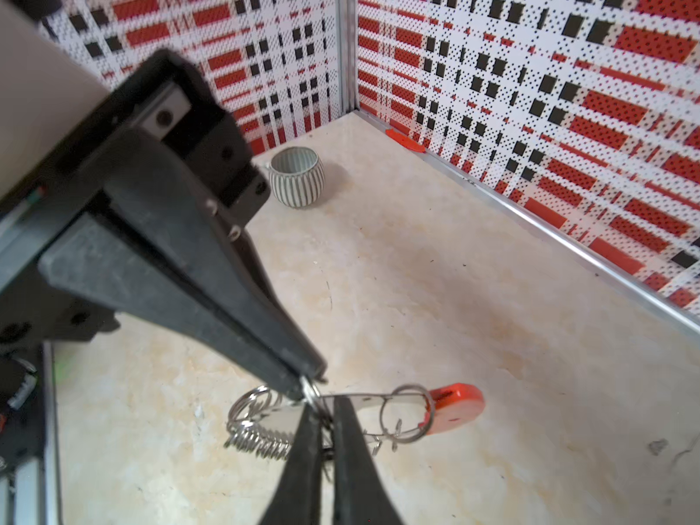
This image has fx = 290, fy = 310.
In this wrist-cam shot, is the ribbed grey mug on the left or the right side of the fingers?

left

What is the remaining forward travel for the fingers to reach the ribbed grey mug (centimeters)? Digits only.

44.2

